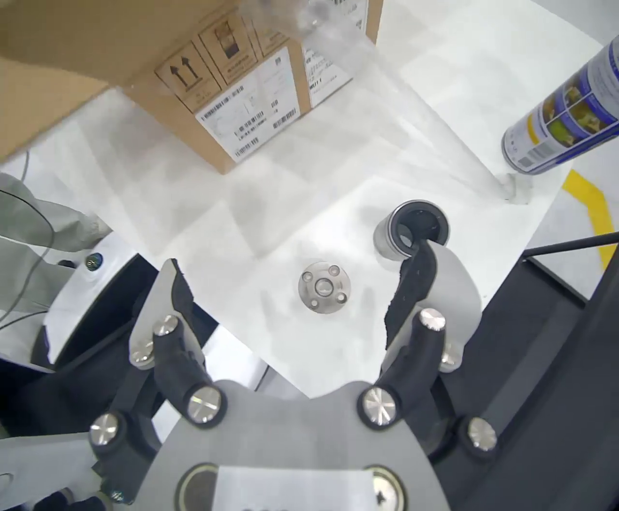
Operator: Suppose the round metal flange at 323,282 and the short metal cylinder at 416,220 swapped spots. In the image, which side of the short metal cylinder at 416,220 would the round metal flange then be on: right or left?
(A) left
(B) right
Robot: (B)
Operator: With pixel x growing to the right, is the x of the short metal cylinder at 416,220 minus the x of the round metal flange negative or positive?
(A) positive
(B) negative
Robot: (A)
